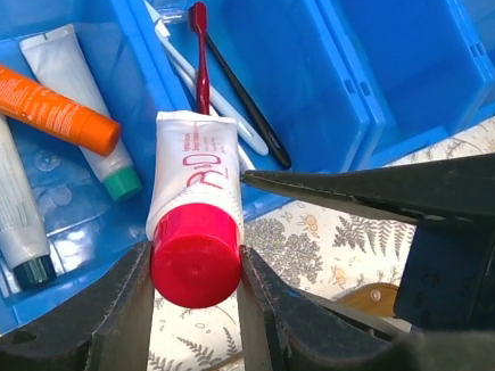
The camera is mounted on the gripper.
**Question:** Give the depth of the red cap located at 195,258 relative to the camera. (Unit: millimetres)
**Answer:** ~125 mm

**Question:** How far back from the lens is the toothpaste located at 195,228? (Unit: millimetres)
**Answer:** ~125 mm

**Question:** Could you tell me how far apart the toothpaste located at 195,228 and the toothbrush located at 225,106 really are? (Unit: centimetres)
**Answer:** ~30.8 cm

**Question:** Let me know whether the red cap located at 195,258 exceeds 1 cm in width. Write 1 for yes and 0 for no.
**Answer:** 1

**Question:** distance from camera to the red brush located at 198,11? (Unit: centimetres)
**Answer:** ~40.5 cm

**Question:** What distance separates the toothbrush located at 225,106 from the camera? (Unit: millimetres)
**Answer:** ~418 mm

